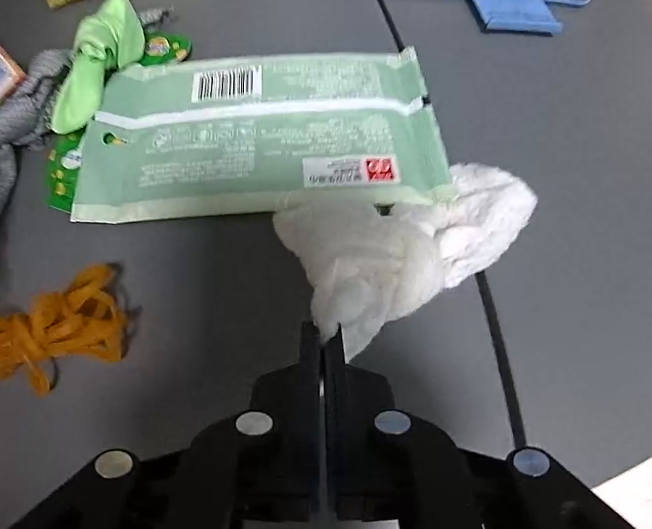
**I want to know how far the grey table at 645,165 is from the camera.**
181 mm

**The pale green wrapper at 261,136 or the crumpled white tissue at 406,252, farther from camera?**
the pale green wrapper

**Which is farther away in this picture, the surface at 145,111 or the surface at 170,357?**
the surface at 145,111

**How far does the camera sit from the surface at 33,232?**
170 mm

